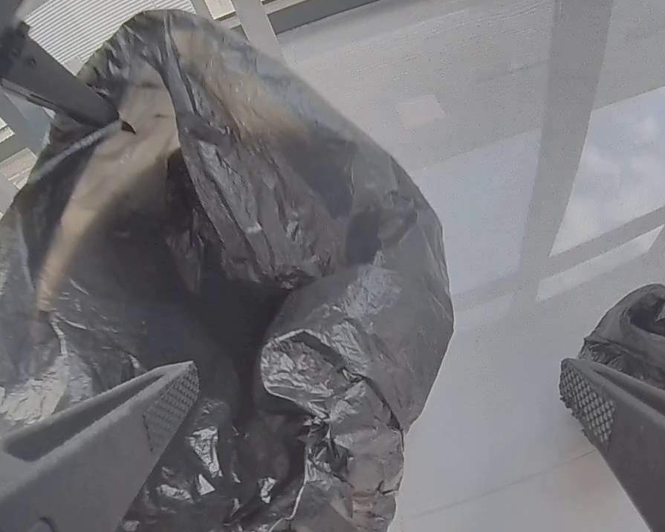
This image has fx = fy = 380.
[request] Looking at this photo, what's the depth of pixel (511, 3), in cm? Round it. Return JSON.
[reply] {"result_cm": 59}
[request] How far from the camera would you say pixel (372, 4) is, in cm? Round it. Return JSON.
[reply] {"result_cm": 72}
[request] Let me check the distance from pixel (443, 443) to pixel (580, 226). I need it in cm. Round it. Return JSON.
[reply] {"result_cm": 27}
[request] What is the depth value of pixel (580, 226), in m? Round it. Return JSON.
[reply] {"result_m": 0.37}
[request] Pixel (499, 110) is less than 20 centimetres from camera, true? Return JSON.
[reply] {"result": false}
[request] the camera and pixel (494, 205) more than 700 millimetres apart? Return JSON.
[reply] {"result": false}
